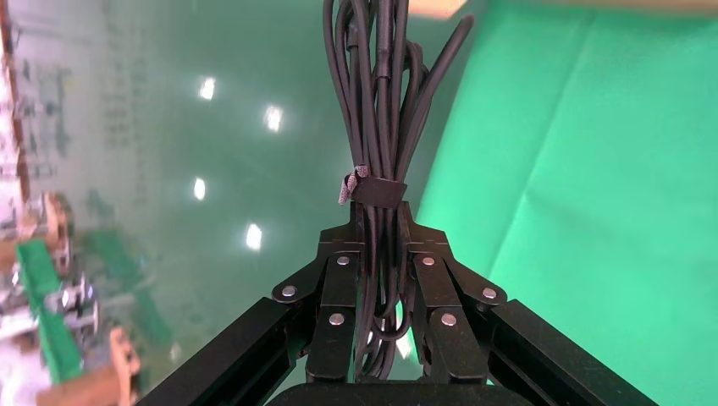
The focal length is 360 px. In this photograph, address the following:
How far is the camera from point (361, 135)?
0.474 ft

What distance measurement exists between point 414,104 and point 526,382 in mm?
100

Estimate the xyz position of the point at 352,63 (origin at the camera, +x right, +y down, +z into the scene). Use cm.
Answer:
(0.0, -5.4, 14.2)

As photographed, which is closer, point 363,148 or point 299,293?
point 299,293

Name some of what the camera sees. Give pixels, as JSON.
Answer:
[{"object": "data cable", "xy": [377, 126]}, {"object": "small tie wrap", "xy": [373, 189]}]

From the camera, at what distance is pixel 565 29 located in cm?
19.0

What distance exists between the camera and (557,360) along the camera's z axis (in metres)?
0.08

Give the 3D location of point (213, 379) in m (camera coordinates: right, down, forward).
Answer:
(-0.029, 0.037, 0.077)

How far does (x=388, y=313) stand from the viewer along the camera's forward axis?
15.2 centimetres

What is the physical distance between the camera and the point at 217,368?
0.261ft

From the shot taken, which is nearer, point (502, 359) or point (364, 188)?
point (502, 359)

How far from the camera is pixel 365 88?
0.447 feet

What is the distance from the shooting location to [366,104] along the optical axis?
5.41 inches

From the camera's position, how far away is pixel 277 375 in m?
0.10

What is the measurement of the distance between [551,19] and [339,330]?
0.20 meters

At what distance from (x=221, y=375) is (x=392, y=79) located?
0.11 m

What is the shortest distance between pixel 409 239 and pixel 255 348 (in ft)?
0.22
